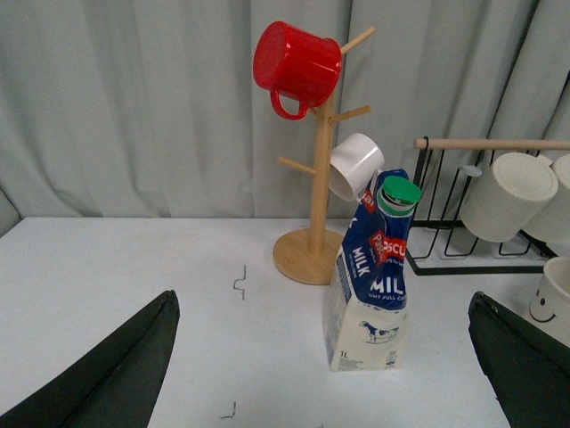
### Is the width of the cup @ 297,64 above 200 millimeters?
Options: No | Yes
No

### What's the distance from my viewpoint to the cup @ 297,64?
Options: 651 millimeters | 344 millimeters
344 millimeters

